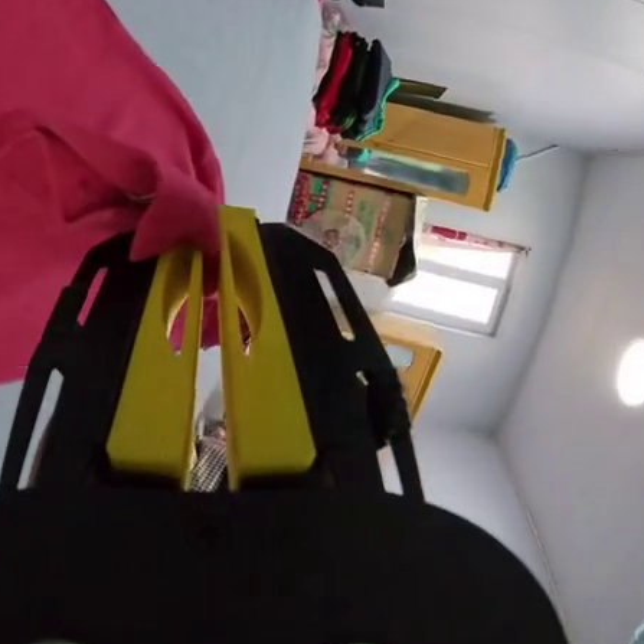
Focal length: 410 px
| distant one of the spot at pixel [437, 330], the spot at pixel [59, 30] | the spot at pixel [437, 330] |
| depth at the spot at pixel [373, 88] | 1.45 m |
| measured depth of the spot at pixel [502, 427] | 3.90 m |
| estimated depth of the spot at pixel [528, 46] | 1.37 m |
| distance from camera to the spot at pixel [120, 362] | 0.07 m |
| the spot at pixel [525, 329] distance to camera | 3.61 m |
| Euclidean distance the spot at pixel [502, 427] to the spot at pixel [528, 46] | 3.39 m |
